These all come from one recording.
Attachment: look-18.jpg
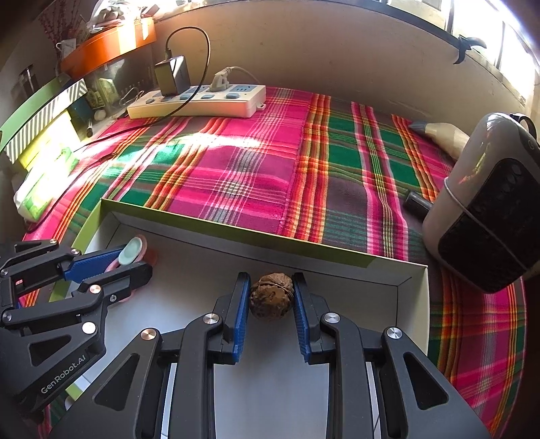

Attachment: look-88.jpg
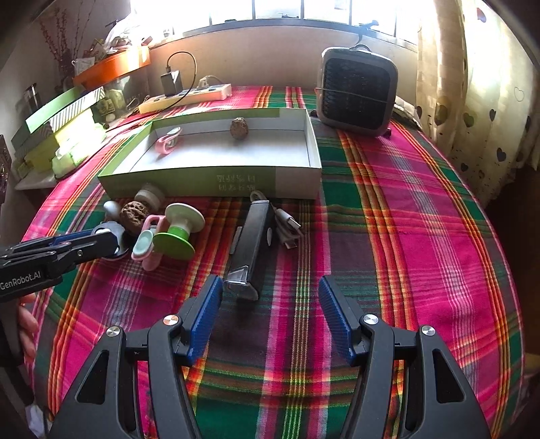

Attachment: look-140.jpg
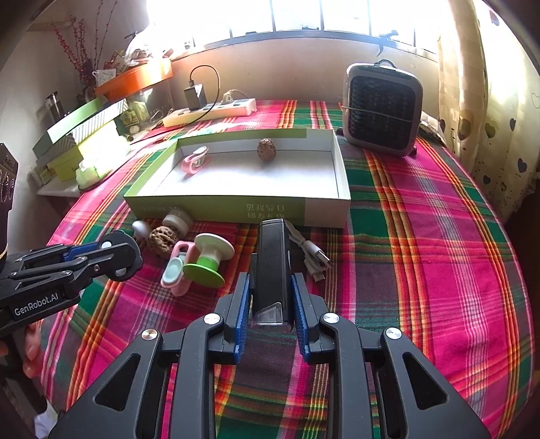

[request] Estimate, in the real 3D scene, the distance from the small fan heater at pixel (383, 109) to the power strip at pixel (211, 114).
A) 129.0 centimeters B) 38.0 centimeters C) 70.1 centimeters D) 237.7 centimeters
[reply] B
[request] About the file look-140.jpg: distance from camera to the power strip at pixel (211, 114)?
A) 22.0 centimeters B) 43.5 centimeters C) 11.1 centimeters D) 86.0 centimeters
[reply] B
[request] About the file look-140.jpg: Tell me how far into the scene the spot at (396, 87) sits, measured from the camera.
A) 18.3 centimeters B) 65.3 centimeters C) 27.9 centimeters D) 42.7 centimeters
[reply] A
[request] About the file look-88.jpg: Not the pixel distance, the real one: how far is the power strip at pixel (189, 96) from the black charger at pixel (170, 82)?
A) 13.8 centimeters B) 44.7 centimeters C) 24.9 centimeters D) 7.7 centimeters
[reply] D
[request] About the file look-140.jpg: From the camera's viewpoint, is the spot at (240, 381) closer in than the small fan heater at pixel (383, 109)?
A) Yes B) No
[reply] A
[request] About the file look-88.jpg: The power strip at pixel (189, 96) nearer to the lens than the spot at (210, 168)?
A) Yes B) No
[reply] B
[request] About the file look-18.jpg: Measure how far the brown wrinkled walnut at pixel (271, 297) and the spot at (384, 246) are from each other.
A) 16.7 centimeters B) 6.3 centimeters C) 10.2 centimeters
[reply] C
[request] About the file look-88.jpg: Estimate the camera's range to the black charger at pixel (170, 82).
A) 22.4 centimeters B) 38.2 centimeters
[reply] B
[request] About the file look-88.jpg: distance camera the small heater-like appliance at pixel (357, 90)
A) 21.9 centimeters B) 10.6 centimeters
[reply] A
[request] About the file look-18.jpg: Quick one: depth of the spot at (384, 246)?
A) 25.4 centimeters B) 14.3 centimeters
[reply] B
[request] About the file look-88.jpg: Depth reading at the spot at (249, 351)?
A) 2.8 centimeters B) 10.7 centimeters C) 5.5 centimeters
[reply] B
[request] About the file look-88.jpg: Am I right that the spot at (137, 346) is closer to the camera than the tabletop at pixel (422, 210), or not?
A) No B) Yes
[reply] B
